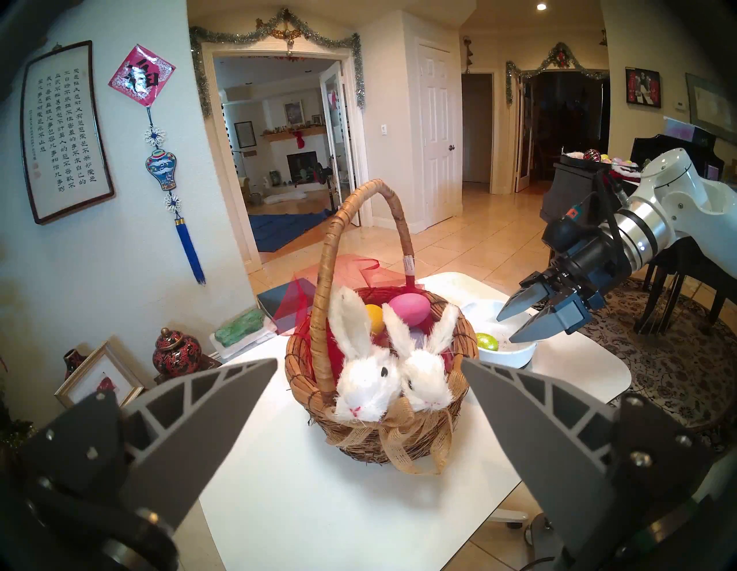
Depth estimate for pixel x=441, y=206, please. In m, please. Roughly is fine.
Answer: It's 3.5 metres away.
what depth is pixel x=300, y=256 at
In m, please. Roughly is fine.
Answer: Close to 3.2 metres.
What's the camera depth reading for pixel x=433, y=190? In m, please. Roughly is fine.
Answer: The depth is 3.3 metres.
Do you think pixel x=293, y=497 or pixel x=537, y=261 is closer to the camera?
Answer: That's pixel x=293, y=497.
Looking at this photo, what's the depth of pixel x=362, y=236? In m, please. Roughly is fine.
Answer: I'd estimate 3.5 metres.
Has pixel x=543, y=460 got more than 0.09 metres of space between it and the camera? Write 1 for yes and 0 for no.
Answer: 0
